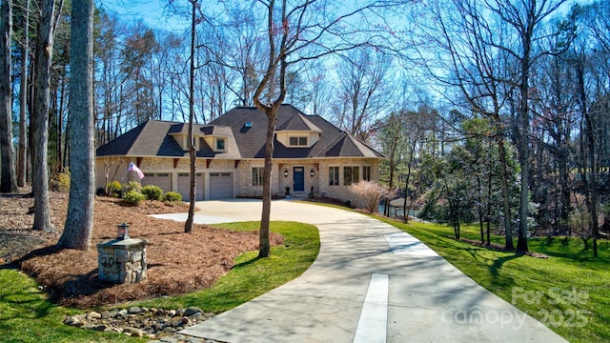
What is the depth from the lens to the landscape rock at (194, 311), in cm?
516.8
